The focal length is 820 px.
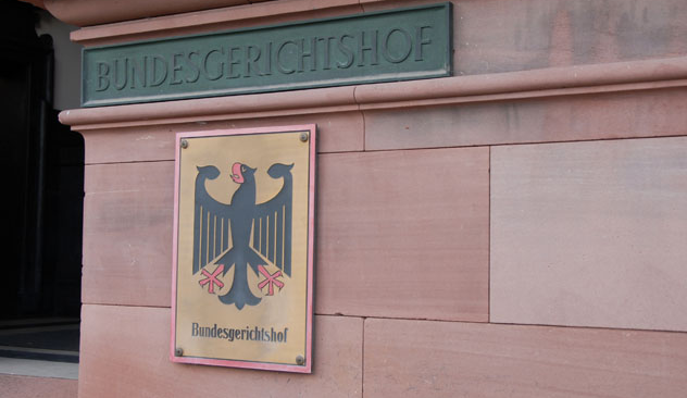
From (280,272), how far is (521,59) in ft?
4.28

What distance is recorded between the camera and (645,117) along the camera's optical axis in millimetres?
2885

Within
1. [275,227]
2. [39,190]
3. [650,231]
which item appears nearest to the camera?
[650,231]

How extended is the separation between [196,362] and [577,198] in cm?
178

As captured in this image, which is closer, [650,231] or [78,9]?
[650,231]

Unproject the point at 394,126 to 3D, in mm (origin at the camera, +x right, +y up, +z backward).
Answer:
(204, 292, -3321)

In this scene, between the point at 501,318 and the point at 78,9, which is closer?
the point at 501,318

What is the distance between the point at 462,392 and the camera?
3.11m

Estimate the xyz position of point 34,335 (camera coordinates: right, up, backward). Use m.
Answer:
(-2.76, -1.22, -7.36)

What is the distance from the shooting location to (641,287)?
2.86 metres

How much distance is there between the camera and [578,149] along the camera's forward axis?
2986 millimetres

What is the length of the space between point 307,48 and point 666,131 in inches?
59.4

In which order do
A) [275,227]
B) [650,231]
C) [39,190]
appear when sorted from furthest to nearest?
[39,190], [275,227], [650,231]

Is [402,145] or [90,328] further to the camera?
[90,328]

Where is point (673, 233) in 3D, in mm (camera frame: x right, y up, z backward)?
(1132, -117, -2822)

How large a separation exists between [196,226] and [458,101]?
130cm

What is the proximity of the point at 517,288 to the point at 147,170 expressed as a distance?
71.0 inches

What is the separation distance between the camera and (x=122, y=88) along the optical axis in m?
3.96

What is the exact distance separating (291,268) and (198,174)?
0.63 meters

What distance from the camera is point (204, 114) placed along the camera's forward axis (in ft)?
12.1

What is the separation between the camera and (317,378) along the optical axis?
3.39 meters

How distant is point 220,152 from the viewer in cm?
363

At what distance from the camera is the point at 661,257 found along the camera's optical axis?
2.84 m
